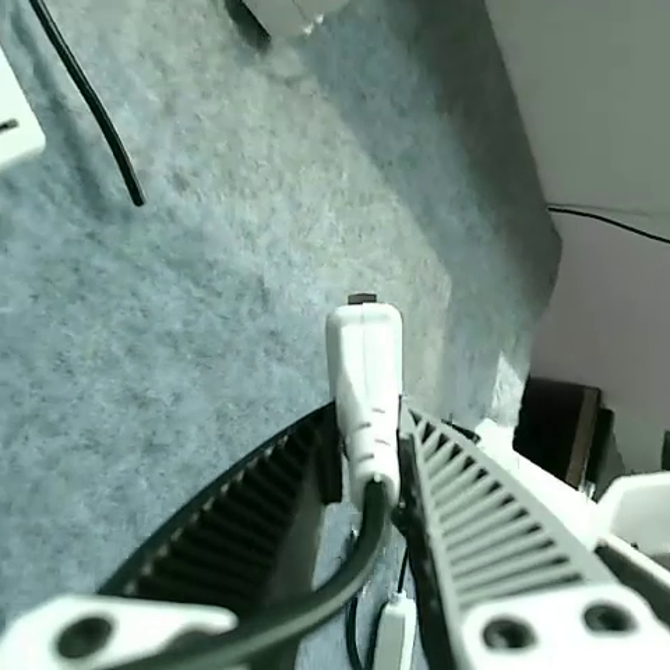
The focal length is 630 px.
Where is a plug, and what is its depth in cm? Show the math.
Pixel: (363, 371)
Edge pixels: (335, 404), (399, 404)
Apparent size = 399 − 335 = 64 px
Physical size ≈ 1.2 cm
Depth = focal length × physical size / apparent size = 630 × 1.2 / 64 = 11.8 cm
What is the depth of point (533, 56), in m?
0.485
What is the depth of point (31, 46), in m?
0.179
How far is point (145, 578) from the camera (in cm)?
8.2
